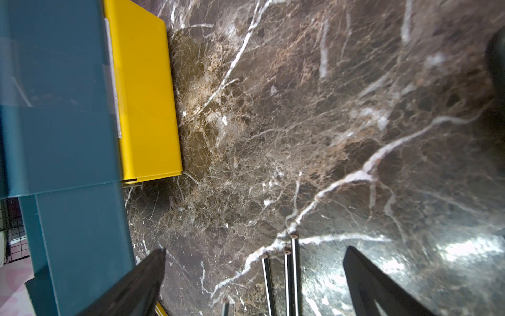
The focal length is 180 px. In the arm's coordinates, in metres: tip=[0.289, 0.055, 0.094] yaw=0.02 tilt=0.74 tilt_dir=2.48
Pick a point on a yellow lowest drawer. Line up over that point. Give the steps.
Yellow lowest drawer: pixel (145, 95)
Where the gripper would land: (303, 215)
Offset right in the picture ~ -0.176 m
Offset up in the picture ~ 0.118 m
Picture right, in the arm's axes = (cos(yaw), sin(yaw)) = (cos(0.02), sin(0.02)) = (1.000, 0.020)
Picture up, in the arm's axes = (-sin(yaw), cos(yaw)) = (-0.020, 1.000)
Move = offset right * picture right + offset up * picture up = -0.176 * (1.000, 0.020) + 0.118 * (-0.020, 1.000) = (-0.178, 0.114) m
New position = tip + move = (0.289, 0.055) + (-0.178, 0.114) = (0.111, 0.169) m
Distance to move = sqrt((-0.178)**2 + 0.114**2) = 0.211 m
Lined up already (within 0.02 m)? 0.211 >= 0.02, so no
